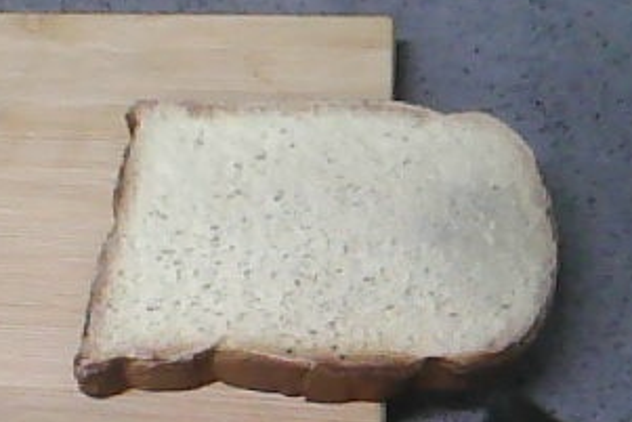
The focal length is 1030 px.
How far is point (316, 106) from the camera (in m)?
0.35
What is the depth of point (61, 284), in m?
0.34
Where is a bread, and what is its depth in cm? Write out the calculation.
Position in the image: (326, 250)
Edges: (104, 246), (555, 255)
Span in pixels = sqrt((555 - 104)^2 + (255 - 246)^2) = 451 px
Physical span ≈ 13.5 cm
Depth = focal length * physical span / span in pixels = 1030 * 13.5 / 451 = 30.8 cm
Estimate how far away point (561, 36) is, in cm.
40.7
